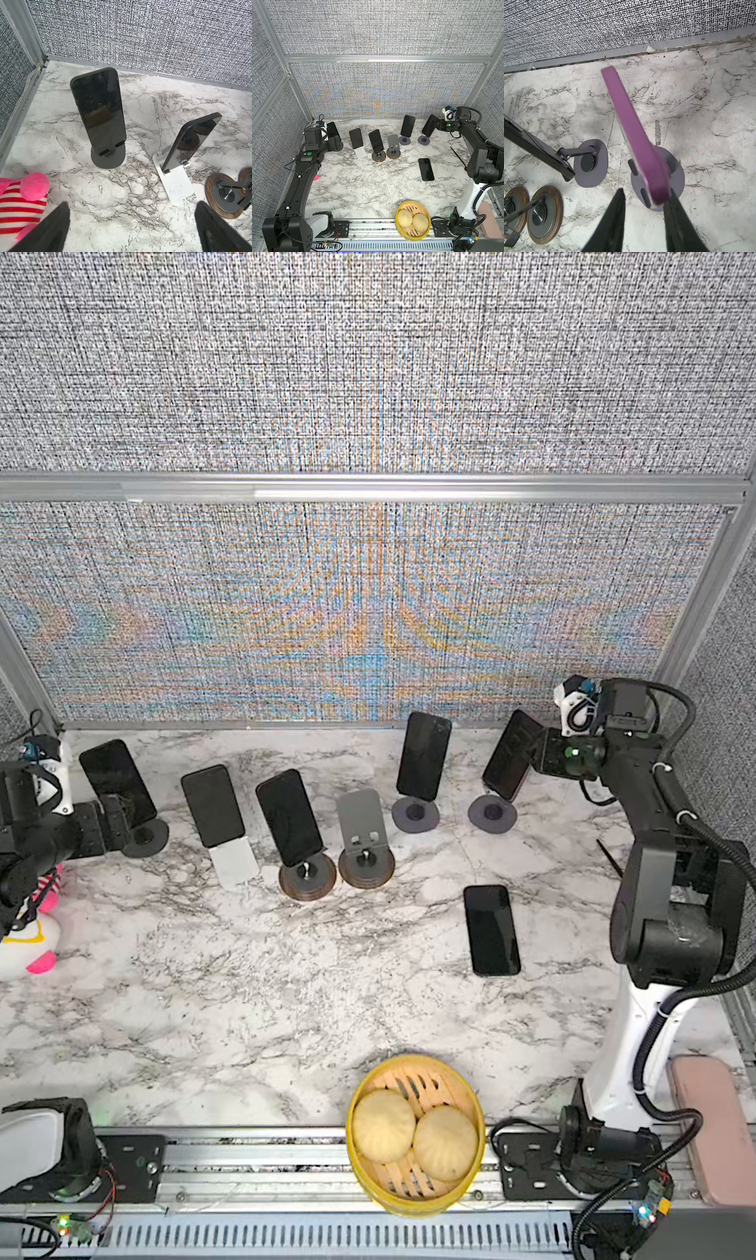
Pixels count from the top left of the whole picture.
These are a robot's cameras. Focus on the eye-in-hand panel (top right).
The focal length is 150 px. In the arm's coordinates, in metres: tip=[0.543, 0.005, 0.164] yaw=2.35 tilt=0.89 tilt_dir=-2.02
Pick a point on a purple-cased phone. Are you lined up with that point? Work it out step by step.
Purple-cased phone: pixel (631, 125)
Going straight down, the gripper lands at: (679, 181)
Error right in the image ≈ 0.013 m, after correcting for the viewing angle (in raw pixels, the point is left of the landing spot)
Error up in the image ≈ 0.030 m
Image right, in the arm's axes = (cos(yaw), sin(yaw)) = (cos(2.35), sin(2.35)) = (-0.703, 0.711)
Image up, in the arm's axes = (-sin(yaw), cos(yaw)) = (-0.711, -0.703)
Move = error right × image right + error up × image up = 0.013 × (-0.703, 0.711) + 0.030 × (-0.711, -0.703) = (-0.030, -0.012) m
Goal = tip + move = (0.543, 0.005) + (-0.030, -0.012) = (0.513, -0.007) m
Length of the move = √((-0.030)² + (-0.012)²) = 0.032 m
Lined up (within 0.02 m)? 0.032 ≥ 0.02, so no
